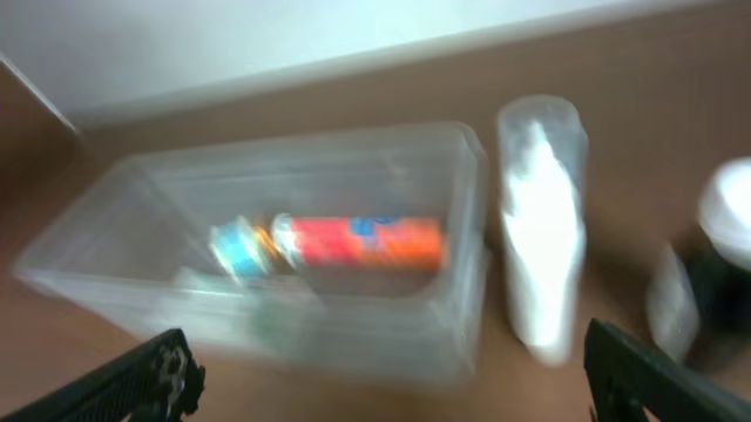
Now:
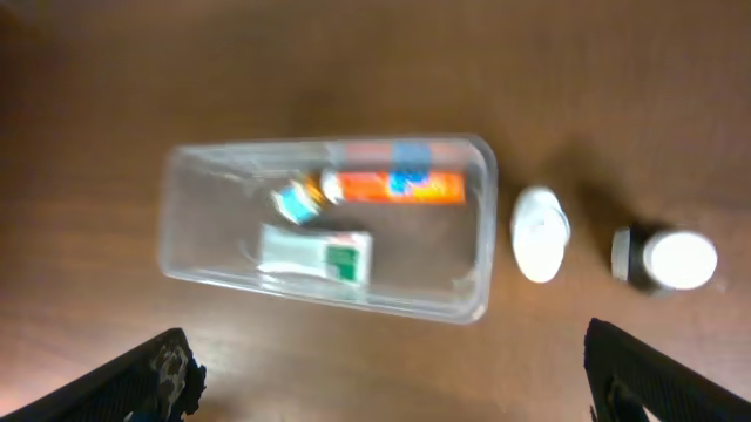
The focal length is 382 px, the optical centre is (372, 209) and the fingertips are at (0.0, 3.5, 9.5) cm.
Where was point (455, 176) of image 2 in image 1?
[433, 222]
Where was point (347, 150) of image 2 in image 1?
[311, 176]
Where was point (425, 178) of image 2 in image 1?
[398, 222]
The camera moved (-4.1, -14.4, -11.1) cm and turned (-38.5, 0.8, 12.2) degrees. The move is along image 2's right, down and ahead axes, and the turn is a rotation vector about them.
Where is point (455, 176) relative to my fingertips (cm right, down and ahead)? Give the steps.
Match in image 1: (433, 222)
Lens distortion: small
With the camera's turn undone = (433, 222) rotated by (38.5, -0.8, -12.2) degrees = (411, -90)
Parallax in y = -90 - 176 = -266 px
Pixels from centre = -90 - 209 = -299 px
Depth = (focal length · move down - pixels from centre · move ahead) / parallax = (382 · (-14.4) - (-299) · (-11.1)) / (-266) = (-5500.8 - 3318.9) / (-266) = -8819.7 / (-266) = 33.2 cm
Right of the camera = (x - centre x) · depth / focal length = (455 - 372) · 33.2 / 382 = 7.2 cm
Down from the camera = (y - centre y) · depth / focal length = (176 - 209) · 33.2 / 382 = -2.9 cm
Offset = (right, down, depth) - fingertips = (7.2, -2.9, 33.2) - (0.0, 3.5, 9.5) = (7.2, -6.4, 23.7) cm
Between the fingers? no
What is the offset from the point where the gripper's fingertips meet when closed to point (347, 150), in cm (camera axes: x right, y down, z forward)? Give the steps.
Match in image 1: (311, 176)
Lens distortion: small
With the camera's turn undone = (311, 176) rotated by (38.5, -0.8, -12.2) degrees = (241, -127)
Parallax in y = -127 - 150 = -277 px
Pixels from centre = -127 - 209 = -336 px
Depth = (focal length · move down - pixels from centre · move ahead) / parallax = (382 · (-14.4) - (-336) · (-11.1)) / (-277) = (-5500.8 - 3729.6) / (-277) = -9230.4 / (-277) = 33.3 cm
Right of the camera = (x - centre x) · depth / focal length = (347 - 372) · 33.3 / 382 = -2.2 cm
Down from the camera = (y - centre y) · depth / focal length = (150 - 209) · 33.3 / 382 = -5.1 cm
Offset = (right, down, depth) - fingertips = (-2.2, -5.1, 33.3) - (0.0, 3.5, 9.5) = (-2.2, -8.6, 23.8) cm
Between the fingers? no
